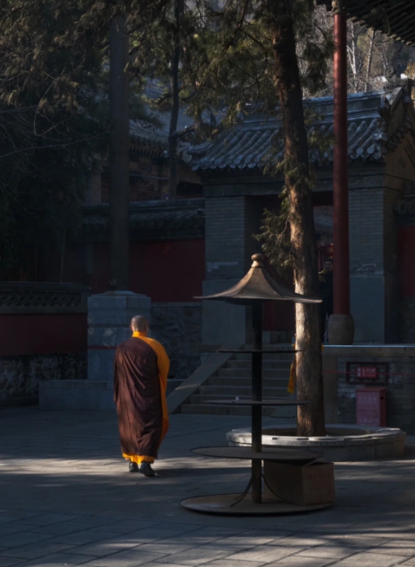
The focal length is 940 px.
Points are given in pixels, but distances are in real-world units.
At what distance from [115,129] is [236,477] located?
28.8 feet

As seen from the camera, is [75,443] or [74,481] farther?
[75,443]

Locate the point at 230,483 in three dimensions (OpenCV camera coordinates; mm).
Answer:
(205, 1771, 8320)

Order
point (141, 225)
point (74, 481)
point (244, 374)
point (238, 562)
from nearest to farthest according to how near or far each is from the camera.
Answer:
point (238, 562) < point (74, 481) < point (244, 374) < point (141, 225)

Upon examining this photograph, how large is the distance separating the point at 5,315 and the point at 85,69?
4.71 m

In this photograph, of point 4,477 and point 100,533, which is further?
point 4,477

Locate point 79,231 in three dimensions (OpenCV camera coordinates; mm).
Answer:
(-2593, -1063, 19016)

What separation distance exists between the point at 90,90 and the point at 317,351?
10.2 meters

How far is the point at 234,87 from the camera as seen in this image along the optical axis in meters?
10.7

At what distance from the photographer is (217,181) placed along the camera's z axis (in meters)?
17.5

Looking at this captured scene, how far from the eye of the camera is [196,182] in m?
25.1

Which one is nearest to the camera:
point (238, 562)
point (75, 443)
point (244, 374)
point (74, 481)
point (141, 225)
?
point (238, 562)

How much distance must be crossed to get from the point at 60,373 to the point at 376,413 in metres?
8.00

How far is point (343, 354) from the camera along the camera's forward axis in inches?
479

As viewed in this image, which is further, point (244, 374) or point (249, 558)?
point (244, 374)

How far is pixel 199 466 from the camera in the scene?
31.0 ft

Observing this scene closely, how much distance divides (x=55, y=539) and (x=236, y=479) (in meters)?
2.70

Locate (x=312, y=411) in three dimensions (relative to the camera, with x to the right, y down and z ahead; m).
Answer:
(1.06, 1.29, 9.49)

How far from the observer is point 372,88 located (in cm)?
3350

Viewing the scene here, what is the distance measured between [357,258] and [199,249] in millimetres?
3675

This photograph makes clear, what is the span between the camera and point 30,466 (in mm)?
9547

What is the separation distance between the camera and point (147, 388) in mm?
9109

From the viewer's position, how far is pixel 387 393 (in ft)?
39.1
